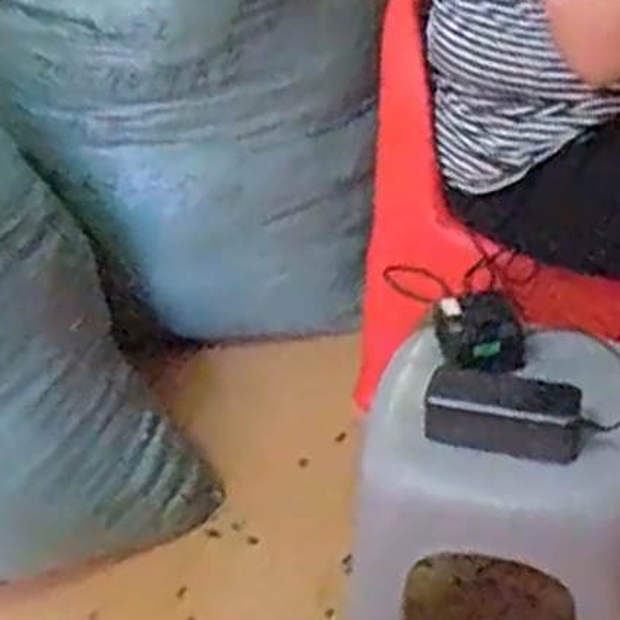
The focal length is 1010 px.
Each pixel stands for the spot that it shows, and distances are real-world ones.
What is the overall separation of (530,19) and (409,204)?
12.44 inches

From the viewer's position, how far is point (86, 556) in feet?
4.010

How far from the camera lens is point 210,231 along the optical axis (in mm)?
1485

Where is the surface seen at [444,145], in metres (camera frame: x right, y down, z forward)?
(0.152, -0.187, 1.143)

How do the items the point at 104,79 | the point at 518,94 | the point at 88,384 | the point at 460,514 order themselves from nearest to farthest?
the point at 460,514
the point at 518,94
the point at 88,384
the point at 104,79

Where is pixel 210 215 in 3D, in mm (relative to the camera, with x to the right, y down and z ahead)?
(-145, -138, 1472)

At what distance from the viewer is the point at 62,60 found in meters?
1.361

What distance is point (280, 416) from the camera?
1.425 m

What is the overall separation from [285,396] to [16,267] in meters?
0.451

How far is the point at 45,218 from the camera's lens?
3.998 feet

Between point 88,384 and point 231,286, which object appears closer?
point 88,384

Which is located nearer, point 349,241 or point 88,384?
point 88,384

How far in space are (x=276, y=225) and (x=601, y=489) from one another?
0.717 meters

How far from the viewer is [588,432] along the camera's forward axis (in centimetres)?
88.8

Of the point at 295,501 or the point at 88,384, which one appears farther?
the point at 295,501

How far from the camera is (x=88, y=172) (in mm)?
1431

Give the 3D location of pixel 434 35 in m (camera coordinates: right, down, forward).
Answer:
(0.138, -0.306, 1.126)

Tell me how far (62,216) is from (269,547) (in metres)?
0.489

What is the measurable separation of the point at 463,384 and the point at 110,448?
0.481 m

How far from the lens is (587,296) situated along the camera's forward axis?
3.805 feet

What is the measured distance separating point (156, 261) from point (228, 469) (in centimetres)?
33.3

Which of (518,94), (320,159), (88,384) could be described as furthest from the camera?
(320,159)

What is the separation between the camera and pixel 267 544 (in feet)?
4.230
